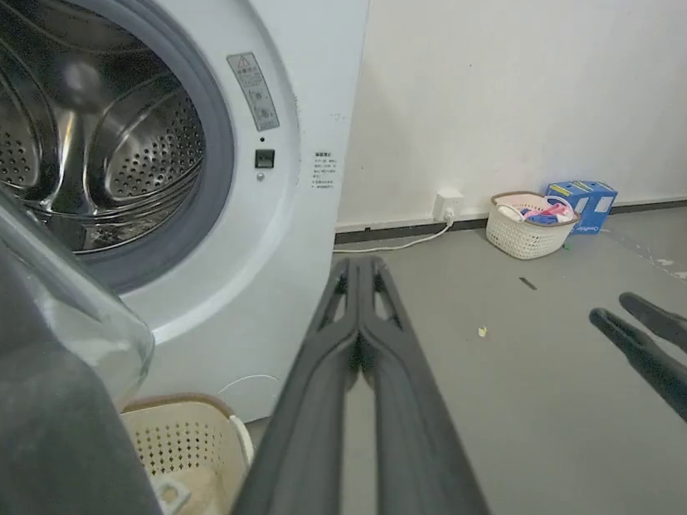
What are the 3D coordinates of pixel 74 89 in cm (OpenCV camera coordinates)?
(-43.0, -26.9, 65.4)

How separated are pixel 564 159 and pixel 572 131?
0.113 metres

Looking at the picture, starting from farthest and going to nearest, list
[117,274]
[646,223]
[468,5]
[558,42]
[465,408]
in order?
[646,223], [558,42], [468,5], [465,408], [117,274]

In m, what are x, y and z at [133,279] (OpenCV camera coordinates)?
(-0.243, 0.025, 0.484)

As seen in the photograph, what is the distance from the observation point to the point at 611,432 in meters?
0.790

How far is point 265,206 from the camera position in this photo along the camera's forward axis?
49.7 cm

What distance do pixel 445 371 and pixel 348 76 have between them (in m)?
0.676

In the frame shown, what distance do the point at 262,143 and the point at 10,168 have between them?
0.516 metres

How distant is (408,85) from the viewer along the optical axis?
1.063 metres

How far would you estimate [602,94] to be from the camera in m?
1.372

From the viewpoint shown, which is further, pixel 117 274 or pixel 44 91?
pixel 44 91

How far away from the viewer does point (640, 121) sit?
1.548 m

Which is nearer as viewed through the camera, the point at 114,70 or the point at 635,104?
the point at 114,70

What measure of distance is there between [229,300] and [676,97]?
6.546 feet

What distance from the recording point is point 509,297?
1.158 m

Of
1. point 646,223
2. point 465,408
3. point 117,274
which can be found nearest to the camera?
point 117,274

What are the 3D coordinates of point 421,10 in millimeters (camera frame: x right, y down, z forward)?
(191, -610, 964)

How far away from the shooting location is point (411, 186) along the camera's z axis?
1260 mm

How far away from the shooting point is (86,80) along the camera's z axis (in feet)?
2.138

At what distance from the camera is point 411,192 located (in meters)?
1.275

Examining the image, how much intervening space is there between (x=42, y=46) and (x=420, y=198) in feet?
3.259

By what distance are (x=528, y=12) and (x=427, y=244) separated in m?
0.749

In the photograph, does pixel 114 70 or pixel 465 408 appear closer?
pixel 114 70
